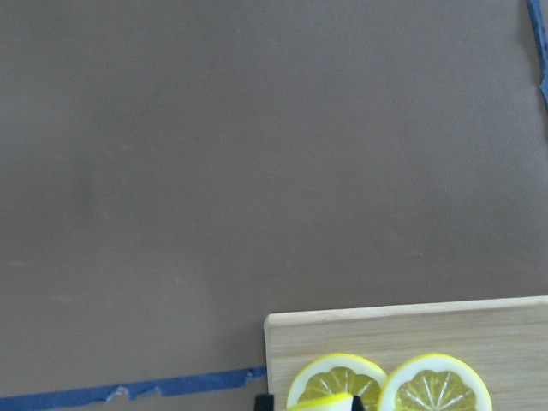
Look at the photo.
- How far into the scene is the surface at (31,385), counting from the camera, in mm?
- ~238 mm
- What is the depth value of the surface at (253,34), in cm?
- ~24.5 cm
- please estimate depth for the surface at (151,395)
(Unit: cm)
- ~23.3 cm
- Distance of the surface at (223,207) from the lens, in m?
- ~0.239 m
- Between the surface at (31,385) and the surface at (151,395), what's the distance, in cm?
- ~7.4 cm
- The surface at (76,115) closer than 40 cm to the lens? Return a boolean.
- True
